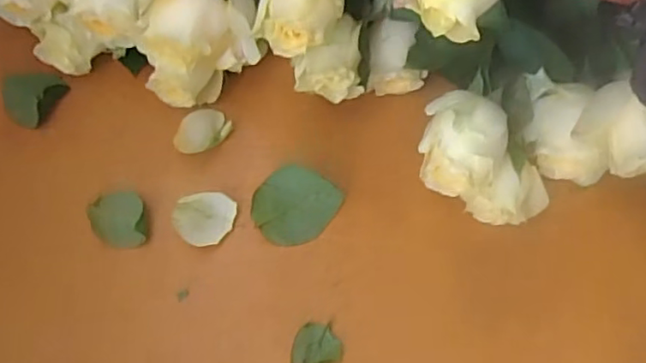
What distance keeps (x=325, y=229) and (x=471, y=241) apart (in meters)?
0.09

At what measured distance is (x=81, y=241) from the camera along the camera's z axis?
13.76 inches

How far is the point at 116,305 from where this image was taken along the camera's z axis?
33.5 centimetres

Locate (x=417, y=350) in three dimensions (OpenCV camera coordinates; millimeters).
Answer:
(51, 92, 326)

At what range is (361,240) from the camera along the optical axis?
0.35 meters

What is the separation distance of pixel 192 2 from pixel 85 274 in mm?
164

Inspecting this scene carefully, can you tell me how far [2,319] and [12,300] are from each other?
1.1 cm

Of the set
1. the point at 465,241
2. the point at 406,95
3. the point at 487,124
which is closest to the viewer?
the point at 487,124

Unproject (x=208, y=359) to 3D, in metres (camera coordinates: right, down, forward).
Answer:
(-0.062, 0.096, 0.324)

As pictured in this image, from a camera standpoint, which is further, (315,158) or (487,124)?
(315,158)

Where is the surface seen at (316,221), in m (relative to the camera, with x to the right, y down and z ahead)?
(-0.004, 0.023, 0.353)

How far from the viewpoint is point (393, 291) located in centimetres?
33.9

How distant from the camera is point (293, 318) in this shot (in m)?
0.33

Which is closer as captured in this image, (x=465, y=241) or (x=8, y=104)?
(x=465, y=241)

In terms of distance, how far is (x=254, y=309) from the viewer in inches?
13.26

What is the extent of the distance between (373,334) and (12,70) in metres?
0.29

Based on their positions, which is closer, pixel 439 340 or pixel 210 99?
pixel 439 340

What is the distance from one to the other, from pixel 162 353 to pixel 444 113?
0.645 ft

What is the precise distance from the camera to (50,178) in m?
0.36

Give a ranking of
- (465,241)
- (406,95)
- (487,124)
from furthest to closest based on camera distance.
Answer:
(406,95) → (465,241) → (487,124)

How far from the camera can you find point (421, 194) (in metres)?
0.36

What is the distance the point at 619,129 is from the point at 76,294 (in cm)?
30.4

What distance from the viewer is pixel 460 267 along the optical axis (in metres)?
0.34
